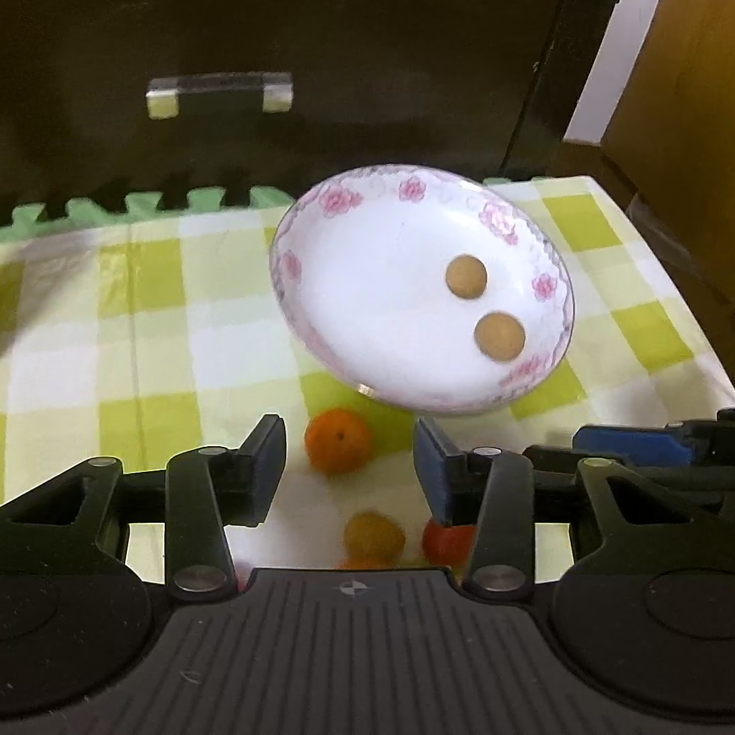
To grasp the orange near 338,441, the gripper must open about 3 cm.
Looking through the camera, the orange near 338,441 is about 23 cm away.
Of the yellowish fruit near 372,537 and the metal handle near 217,91, the one sitting further away is the metal handle.
The direct distance between the yellowish fruit near 372,537 and the red fruit near 445,542 works out to 3 cm.
Looking through the camera, the red fruit near 445,542 is about 21 cm away.
